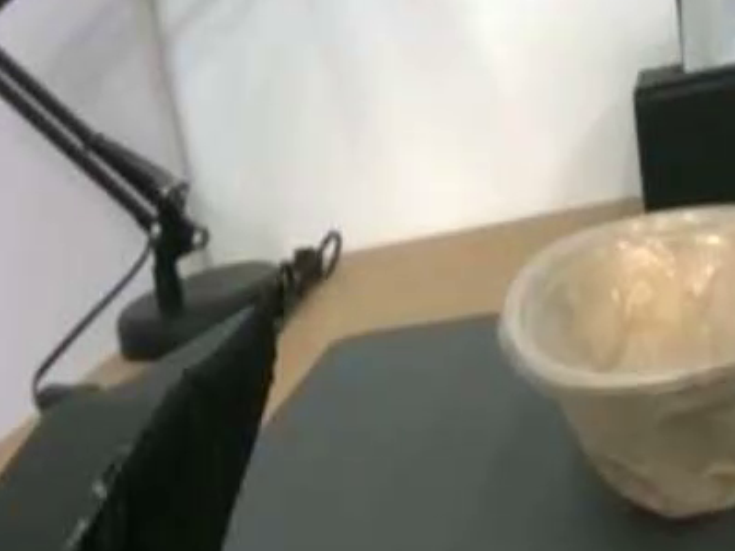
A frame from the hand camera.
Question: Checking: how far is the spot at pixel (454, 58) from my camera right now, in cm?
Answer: 89.9

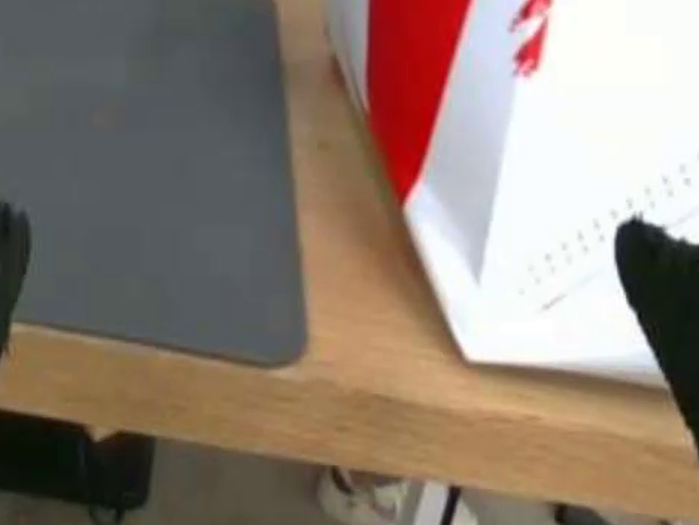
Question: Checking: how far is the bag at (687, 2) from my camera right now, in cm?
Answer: 20.5

